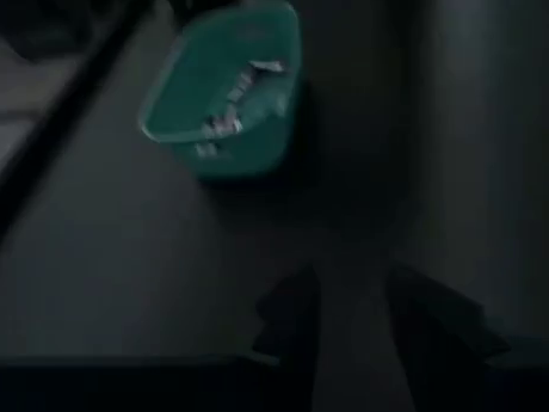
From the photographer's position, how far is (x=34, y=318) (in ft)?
1.033

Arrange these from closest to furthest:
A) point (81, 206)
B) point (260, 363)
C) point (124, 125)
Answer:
point (260, 363)
point (81, 206)
point (124, 125)

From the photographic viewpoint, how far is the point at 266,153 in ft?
0.952

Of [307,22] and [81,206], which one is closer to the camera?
[81,206]

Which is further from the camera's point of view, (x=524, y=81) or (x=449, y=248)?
(x=524, y=81)

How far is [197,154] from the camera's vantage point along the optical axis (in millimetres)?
295

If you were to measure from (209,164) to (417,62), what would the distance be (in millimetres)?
204

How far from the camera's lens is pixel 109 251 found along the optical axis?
0.329 metres

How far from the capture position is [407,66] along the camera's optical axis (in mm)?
336

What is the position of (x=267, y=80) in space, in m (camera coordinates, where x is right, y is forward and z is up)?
(-0.005, 0.373, 0.120)

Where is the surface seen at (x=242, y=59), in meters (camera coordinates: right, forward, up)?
(-0.029, 0.376, 0.141)

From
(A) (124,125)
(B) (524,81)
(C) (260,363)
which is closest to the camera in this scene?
(C) (260,363)

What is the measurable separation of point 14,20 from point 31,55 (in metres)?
0.243

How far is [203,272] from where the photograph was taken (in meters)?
0.283

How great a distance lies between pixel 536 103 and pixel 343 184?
0.513 feet

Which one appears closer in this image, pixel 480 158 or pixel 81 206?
pixel 480 158

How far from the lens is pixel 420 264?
23.0 cm

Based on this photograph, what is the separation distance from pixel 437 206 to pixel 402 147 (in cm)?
5.9

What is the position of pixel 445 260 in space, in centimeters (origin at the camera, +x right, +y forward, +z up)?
(10.5, 22.6, -3.4)

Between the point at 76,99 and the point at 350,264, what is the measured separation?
39.6 centimetres

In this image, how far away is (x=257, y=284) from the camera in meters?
0.263

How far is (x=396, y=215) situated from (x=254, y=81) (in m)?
0.202

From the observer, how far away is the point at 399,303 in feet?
0.289
